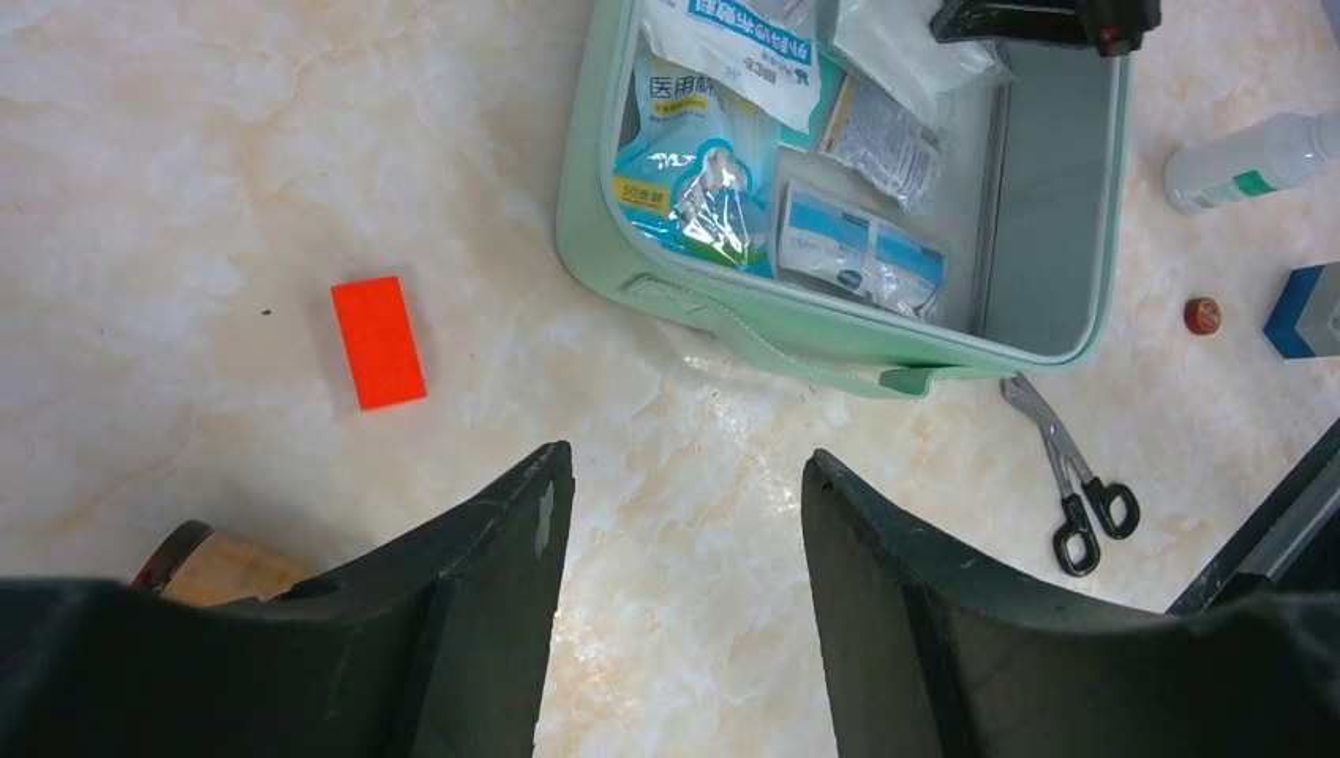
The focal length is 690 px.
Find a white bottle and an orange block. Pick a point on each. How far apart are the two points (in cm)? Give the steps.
White bottle: at (1249, 158), depth ≈ 41.9 cm
Orange block: at (376, 338), depth ≈ 26.8 cm
Difference across the image ≈ 48.8 cm
Depth difference = 41.9 - 26.8 = 15.1 cm
Straight-line distance = √(difference across the image² + depth difference²) = √(48.8² + 15.1²) = 51.1 cm
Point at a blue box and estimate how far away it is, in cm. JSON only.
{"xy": [1309, 308], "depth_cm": 47.8}
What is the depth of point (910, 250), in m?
0.363
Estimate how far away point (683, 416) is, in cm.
33.7
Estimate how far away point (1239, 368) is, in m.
0.484
